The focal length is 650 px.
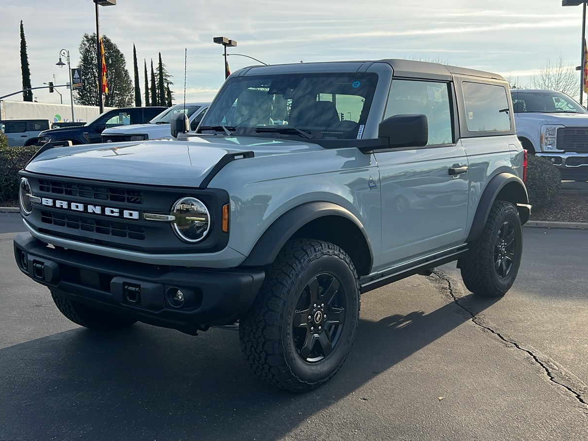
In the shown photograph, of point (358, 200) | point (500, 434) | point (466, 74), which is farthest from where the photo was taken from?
point (466, 74)

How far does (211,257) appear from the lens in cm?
333

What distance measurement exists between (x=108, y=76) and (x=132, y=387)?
70903mm

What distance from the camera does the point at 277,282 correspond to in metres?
3.56

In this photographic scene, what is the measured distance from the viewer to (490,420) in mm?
3475

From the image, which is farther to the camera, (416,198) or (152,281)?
(416,198)

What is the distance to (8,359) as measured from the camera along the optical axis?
4.44m

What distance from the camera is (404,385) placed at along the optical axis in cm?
397

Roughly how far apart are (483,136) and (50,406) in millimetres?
4022

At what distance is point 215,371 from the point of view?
421 cm

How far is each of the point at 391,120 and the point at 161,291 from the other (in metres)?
1.84

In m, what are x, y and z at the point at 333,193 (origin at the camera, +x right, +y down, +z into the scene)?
(0.24, -0.16, 3.92)

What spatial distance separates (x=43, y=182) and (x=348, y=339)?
6.90ft

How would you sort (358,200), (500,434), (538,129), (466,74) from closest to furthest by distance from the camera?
(500,434) < (358,200) < (466,74) < (538,129)

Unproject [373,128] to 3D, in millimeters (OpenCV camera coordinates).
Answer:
(542, -625, 4425)

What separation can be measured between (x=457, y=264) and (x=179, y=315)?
3222 mm

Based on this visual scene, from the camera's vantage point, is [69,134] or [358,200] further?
[69,134]

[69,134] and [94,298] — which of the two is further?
[69,134]

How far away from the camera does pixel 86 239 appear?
3.77 meters

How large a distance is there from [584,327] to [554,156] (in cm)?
783

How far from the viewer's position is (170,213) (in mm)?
3354

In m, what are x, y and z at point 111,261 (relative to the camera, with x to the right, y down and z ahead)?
(-1.02, 0.23, 3.68)

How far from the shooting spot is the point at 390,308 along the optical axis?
569cm
